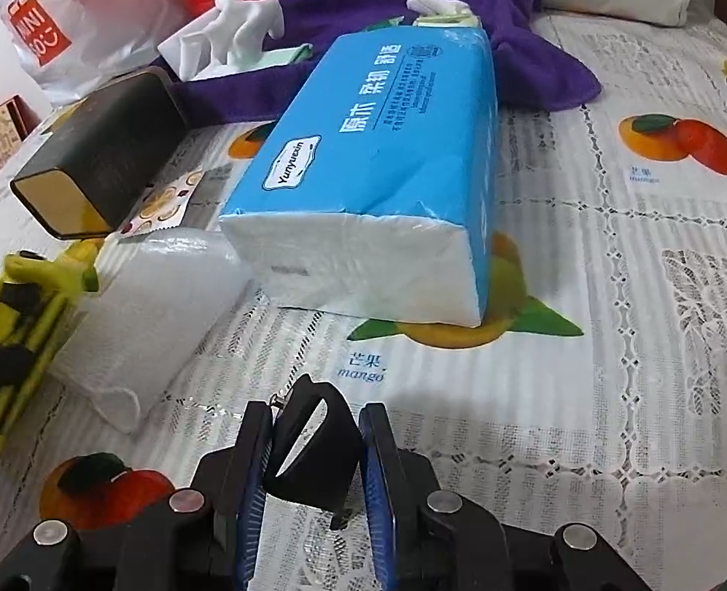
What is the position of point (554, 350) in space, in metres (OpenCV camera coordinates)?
(0.069, 0.019, 0.151)

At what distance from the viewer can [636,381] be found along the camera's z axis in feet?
0.446

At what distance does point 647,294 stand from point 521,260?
0.184ft

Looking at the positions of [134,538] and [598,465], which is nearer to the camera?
[134,538]

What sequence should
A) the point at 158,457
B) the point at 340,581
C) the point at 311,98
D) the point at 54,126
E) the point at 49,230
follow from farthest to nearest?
the point at 54,126 > the point at 49,230 > the point at 311,98 > the point at 158,457 > the point at 340,581

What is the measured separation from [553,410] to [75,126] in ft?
1.044

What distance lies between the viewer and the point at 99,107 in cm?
25.2

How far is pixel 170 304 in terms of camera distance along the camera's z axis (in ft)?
0.676

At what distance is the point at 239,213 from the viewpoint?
14.8cm

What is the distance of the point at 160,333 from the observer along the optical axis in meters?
0.195

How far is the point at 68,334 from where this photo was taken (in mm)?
210

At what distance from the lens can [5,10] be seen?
0.344 metres

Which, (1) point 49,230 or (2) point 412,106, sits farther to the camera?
(1) point 49,230

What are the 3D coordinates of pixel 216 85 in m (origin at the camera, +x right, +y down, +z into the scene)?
(-0.102, -0.152, 0.284)

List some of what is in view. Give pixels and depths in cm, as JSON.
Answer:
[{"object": "blue tissue pack", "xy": [379, 169], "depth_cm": 14.1}, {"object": "small black clip", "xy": [313, 448], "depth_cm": 10.7}]

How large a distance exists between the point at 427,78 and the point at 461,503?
0.157m

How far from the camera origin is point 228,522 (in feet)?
0.238

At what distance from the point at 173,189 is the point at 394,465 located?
0.232 m
